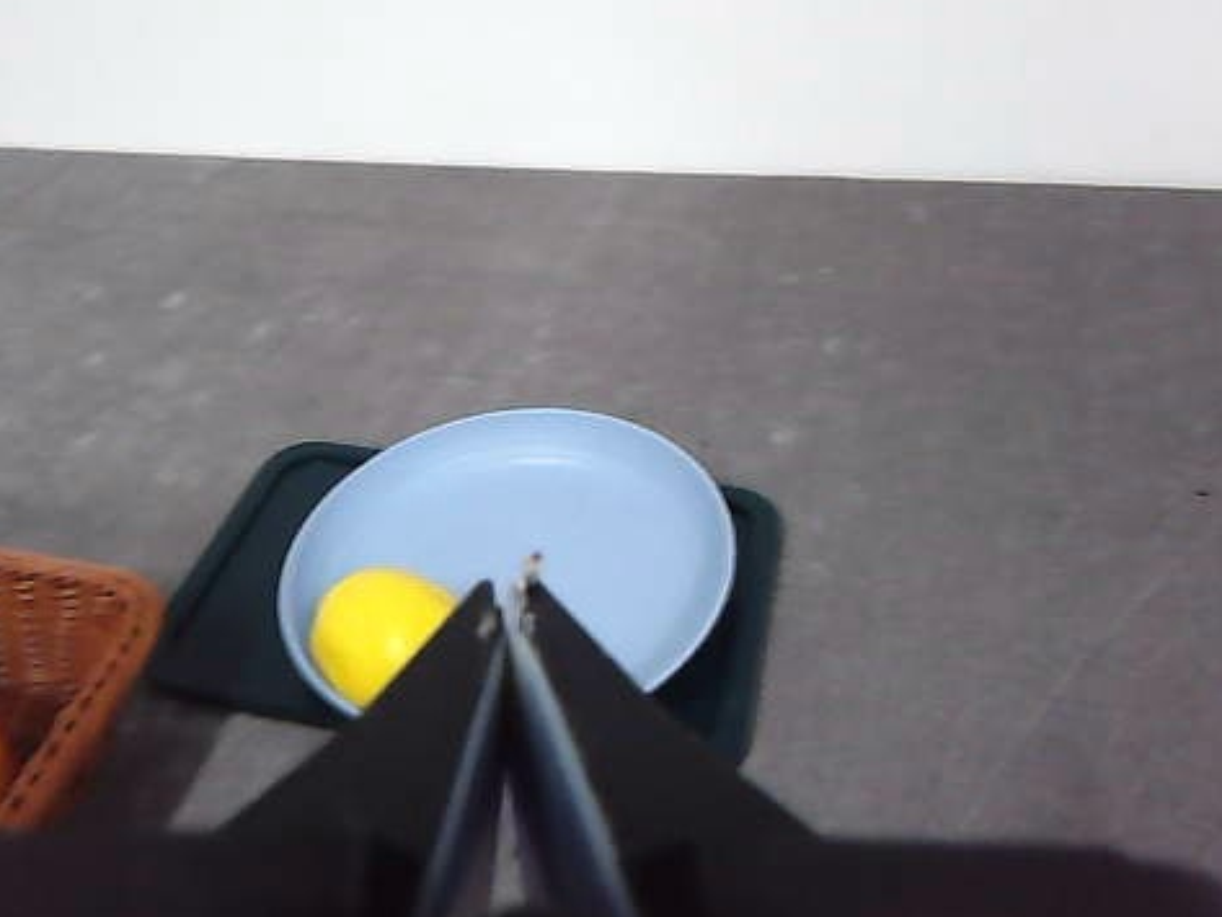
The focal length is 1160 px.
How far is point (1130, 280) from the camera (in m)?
0.667
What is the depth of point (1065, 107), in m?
0.733
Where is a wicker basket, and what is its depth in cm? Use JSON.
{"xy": [50, 634], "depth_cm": 49.3}
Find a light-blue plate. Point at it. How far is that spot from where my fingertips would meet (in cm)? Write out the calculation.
Where the fingertips would meet: pixel (518, 665), depth ≈ 12.3 cm
Light-blue plate: pixel (587, 492), depth ≈ 55.5 cm
Forward = object depth - fingertip depth = 55.5 - 12.3 = 43.2 cm
Right of the fingertips ≈ 3.7 cm
Down from the fingertips ≈ 2.1 cm
Distance = √(forward² + right² + down²) = √(43.2² + 3.7² + 2.1²) = 43.4 cm
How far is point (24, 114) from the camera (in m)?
0.959
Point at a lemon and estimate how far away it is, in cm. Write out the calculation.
Location: (381, 610)
Edges: (324, 673), (415, 575)
Size in the image = √((415 - 324)² + (673 - 575)²) = 134 px
Actual size ≈ 5.2 cm
Distance from the camera = focal length · actual size / size in the image = 1160 · 5.2 / 134 = 45.0 cm
